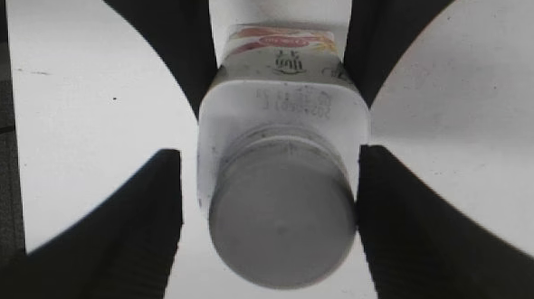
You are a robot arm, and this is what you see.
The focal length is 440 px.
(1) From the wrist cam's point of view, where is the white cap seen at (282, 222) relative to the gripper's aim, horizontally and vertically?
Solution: Needs 0.3 cm right and 0.7 cm down to point at the white cap seen at (282, 222).
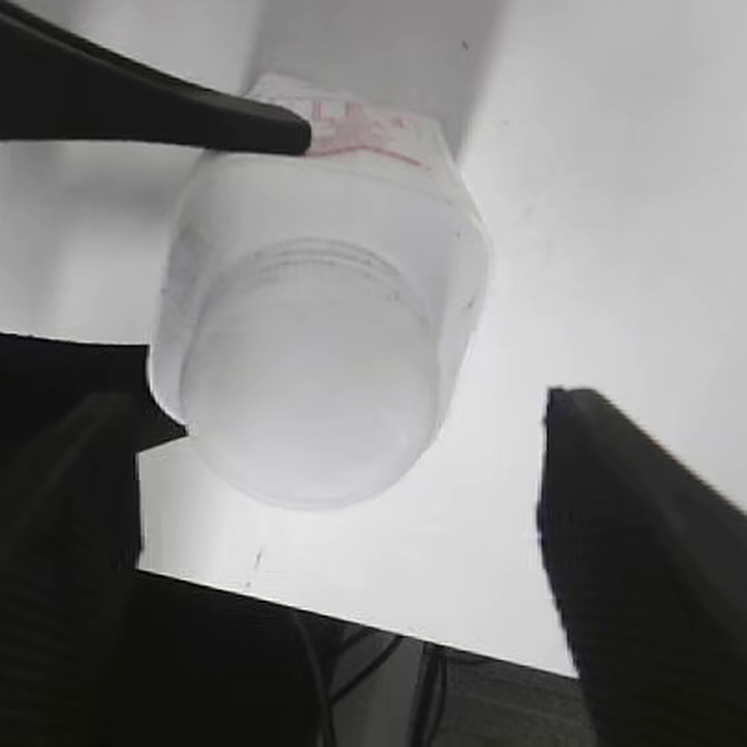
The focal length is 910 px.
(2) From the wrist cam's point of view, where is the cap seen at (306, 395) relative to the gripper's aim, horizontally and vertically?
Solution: Needs 0.5 cm left and 0.2 cm up to point at the cap seen at (306, 395).
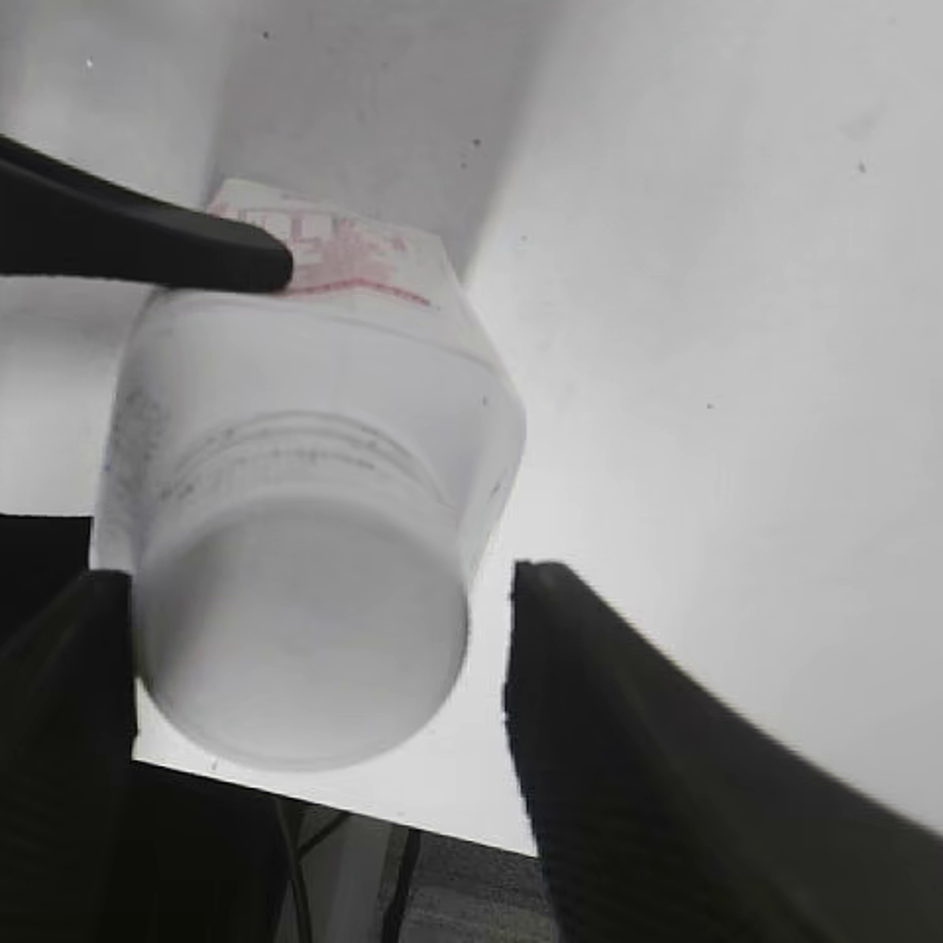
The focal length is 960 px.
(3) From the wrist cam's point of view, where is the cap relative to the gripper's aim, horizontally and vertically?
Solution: Needs 0.3 cm left and 0.9 cm up to point at the cap.
